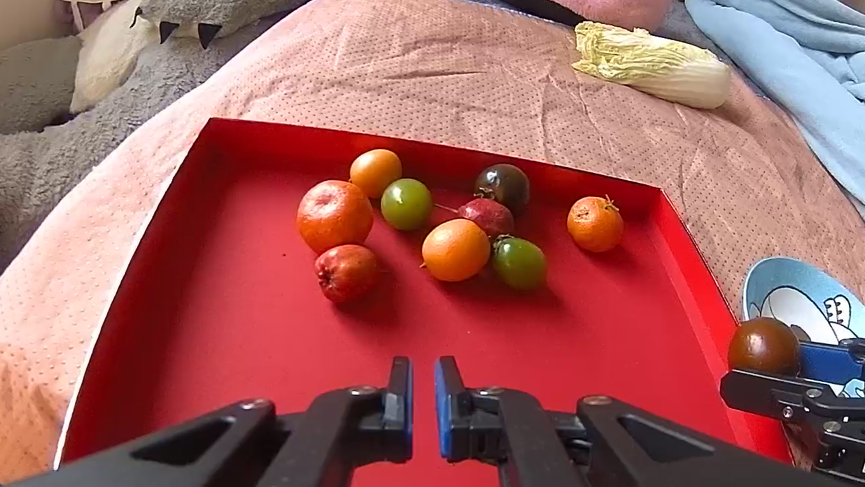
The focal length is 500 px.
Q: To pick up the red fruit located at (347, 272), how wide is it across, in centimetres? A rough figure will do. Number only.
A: 3
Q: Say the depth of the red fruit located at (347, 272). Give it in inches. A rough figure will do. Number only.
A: 9
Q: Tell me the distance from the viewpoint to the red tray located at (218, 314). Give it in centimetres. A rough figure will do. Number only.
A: 23
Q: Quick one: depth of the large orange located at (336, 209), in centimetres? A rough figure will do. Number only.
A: 25
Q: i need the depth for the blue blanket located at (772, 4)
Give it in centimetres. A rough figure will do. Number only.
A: 71
